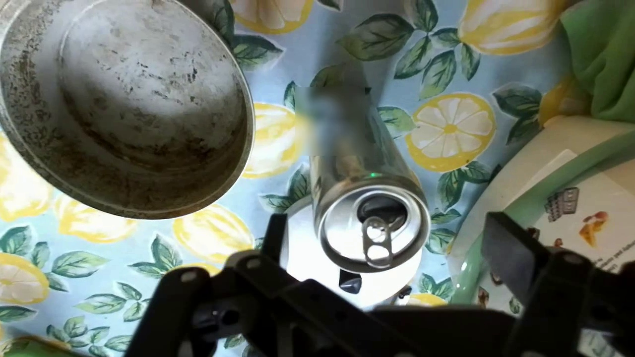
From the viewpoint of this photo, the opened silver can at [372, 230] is 17.1 cm away.
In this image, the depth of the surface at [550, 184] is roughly 25.6 cm.
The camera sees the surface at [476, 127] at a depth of 31.6 cm.
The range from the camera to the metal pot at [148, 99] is 28.2 cm.
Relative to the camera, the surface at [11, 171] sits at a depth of 31.2 cm.
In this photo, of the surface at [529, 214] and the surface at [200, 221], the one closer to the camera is the surface at [529, 214].
